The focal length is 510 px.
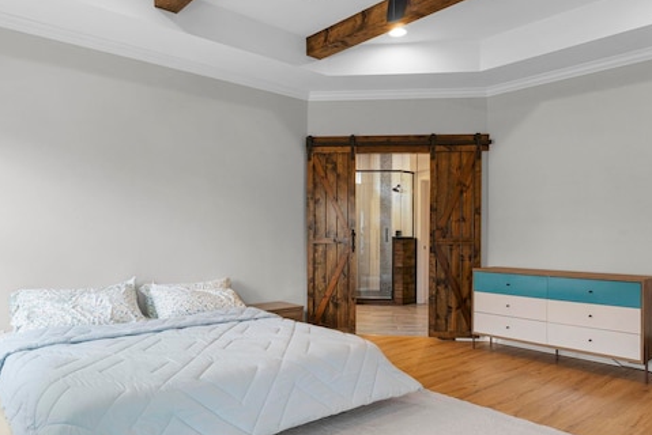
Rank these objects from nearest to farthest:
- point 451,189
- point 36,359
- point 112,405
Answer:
point 112,405
point 36,359
point 451,189

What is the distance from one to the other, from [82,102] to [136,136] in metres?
0.50

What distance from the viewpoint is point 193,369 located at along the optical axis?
2505mm

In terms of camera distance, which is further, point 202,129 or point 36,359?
point 202,129

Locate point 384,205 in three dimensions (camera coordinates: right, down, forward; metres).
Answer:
(0.96, -0.18, 8.38)

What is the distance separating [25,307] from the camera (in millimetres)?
3391

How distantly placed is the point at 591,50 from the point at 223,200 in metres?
3.54

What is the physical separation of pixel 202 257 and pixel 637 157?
13.1 ft

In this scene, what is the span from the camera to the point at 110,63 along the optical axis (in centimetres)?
422

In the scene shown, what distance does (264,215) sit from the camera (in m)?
5.28

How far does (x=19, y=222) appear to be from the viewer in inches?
145

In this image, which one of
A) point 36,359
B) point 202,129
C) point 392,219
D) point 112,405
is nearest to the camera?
point 112,405

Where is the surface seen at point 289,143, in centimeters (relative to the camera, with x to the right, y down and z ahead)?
(-40, -80, 555)

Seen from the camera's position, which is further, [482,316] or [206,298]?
[482,316]

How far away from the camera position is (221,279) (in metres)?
4.78

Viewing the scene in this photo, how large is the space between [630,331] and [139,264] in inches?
161

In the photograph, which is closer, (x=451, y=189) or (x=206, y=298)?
(x=206, y=298)

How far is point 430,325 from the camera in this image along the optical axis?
222 inches

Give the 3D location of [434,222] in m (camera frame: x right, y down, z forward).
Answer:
(1.20, 0.06, 5.66)

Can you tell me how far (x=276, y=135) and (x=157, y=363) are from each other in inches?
130

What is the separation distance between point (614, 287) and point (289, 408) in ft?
9.99

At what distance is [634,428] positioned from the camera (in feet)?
9.91

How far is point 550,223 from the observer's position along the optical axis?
16.8 feet
